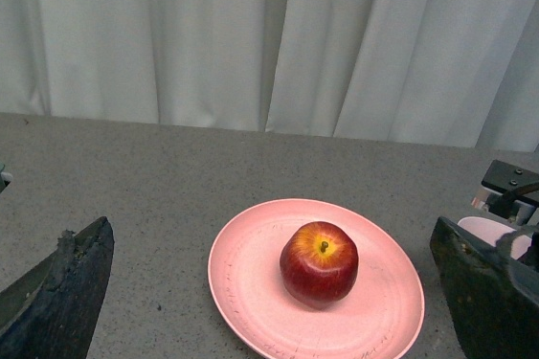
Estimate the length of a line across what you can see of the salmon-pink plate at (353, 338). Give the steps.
Real size ≈ 22.3 cm
Edges: (211, 253), (422, 323)
Size in the image = √((422 - 211)² + (323 - 253)²) = 222 px
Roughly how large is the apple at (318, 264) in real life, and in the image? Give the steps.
Real size ≈ 8.2 cm
Edges: (290, 293), (348, 236)
Size in the image = √((348 - 290)² + (293 - 236)²) = 81 px
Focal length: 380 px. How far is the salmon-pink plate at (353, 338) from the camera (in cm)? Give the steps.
Depth = focal length · real size / size in the image = 380 · 22.3 / 222 = 38.2 cm
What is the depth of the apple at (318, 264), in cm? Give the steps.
Depth = focal length · real size / size in the image = 380 · 8.2 / 81 = 38.5 cm
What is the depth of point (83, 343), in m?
0.085
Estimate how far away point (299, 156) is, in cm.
65.8
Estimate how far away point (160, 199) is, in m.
0.545
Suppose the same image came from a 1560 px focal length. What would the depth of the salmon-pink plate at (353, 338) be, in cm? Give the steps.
Depth = focal length · real size / size in the image = 1560 · 22.3 / 222 = 156.7 cm
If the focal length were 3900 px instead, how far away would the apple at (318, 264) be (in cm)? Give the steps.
Depth = focal length · real size / size in the image = 3900 · 8.2 / 81 = 394.8 cm
